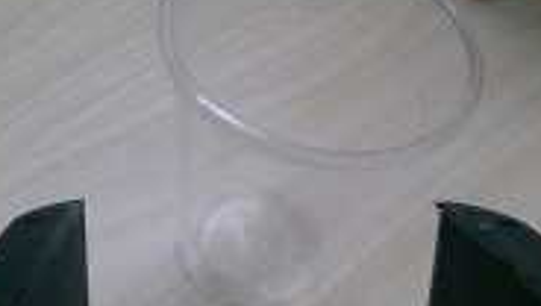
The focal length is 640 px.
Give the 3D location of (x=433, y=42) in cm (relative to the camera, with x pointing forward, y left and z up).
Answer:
(16.1, -3.9, 2.6)

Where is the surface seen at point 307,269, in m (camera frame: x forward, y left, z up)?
(0.191, -0.011, -0.035)

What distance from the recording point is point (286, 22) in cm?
18.5

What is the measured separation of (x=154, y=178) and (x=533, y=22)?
0.199 meters

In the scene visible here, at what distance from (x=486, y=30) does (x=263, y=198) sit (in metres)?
0.200

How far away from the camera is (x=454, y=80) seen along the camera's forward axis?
0.496ft

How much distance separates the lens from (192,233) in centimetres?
19.0

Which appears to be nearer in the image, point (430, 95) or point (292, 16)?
point (430, 95)

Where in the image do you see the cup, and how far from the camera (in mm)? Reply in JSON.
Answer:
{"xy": [316, 116], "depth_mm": 204}

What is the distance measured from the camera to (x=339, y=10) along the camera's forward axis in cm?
17.9

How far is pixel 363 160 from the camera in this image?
12.5 cm

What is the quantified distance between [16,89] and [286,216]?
137mm

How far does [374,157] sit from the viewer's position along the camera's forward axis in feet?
0.409

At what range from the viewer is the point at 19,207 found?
0.674 feet

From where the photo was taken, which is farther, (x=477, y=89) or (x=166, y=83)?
(x=166, y=83)

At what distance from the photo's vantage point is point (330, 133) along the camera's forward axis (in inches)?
8.06

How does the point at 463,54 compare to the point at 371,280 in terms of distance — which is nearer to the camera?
the point at 463,54

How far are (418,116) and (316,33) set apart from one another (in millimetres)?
43
